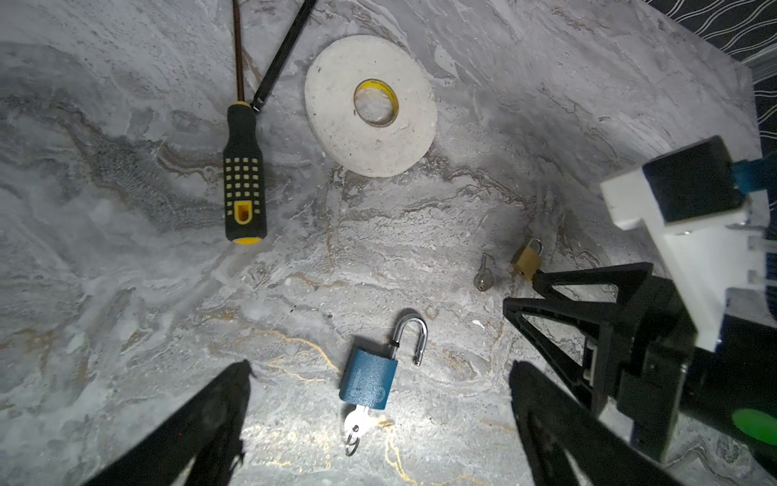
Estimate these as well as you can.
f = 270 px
> If the blue padlock at (369,375) is to end up where the black-and-yellow screwdriver at (244,176) is now, must it go left or right in the camera view?
Left
> If the black-and-yellow screwdriver at (244,176) were slid sideways to the farther side edge of the photo, which edge would it reach, right or left?
Right
